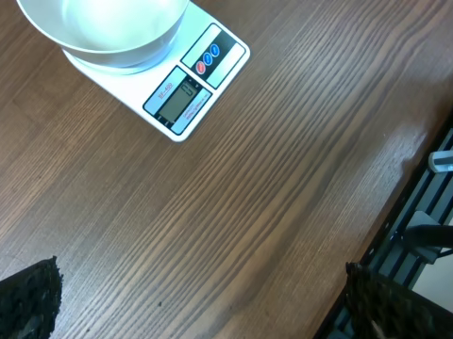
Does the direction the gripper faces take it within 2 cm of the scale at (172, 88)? No.
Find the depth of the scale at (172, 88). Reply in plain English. Approximately 35.8 cm.
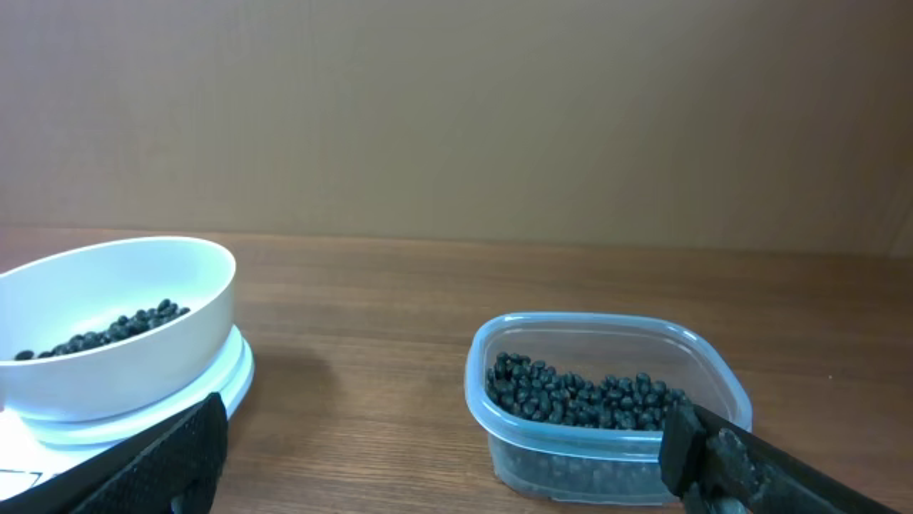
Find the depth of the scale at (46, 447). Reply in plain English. Approximately 28.6 cm.
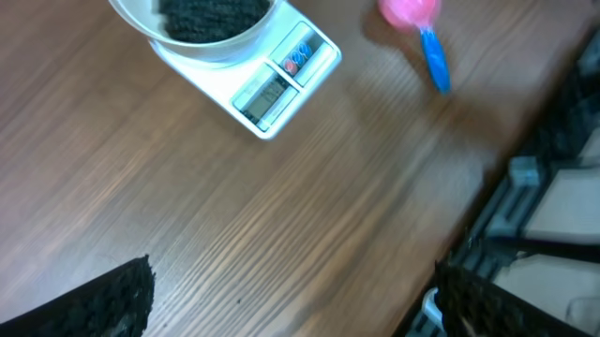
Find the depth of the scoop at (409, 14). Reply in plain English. Approximately 38.1 cm.
